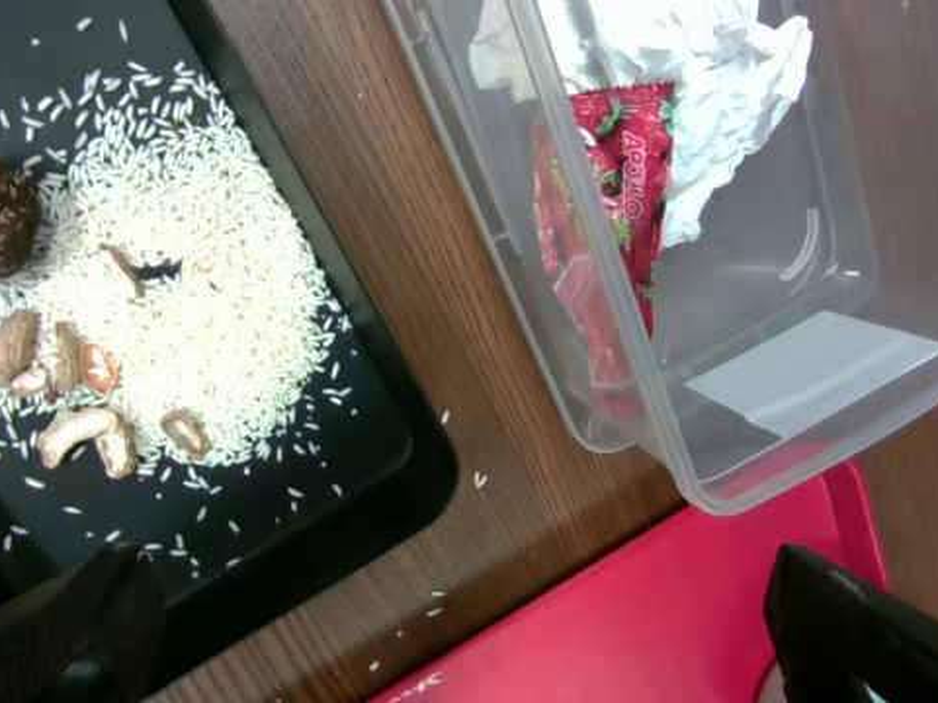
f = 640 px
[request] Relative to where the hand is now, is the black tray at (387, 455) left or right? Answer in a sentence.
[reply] For alignment with the black tray at (387, 455), the direction of travel is left.
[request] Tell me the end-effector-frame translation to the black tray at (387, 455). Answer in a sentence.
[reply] Measured from the fingertips in the gripper's own frame, the black tray at (387, 455) lies 34 millimetres left, 92 millimetres down and 162 millimetres forward.
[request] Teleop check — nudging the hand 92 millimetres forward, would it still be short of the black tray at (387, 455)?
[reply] Yes
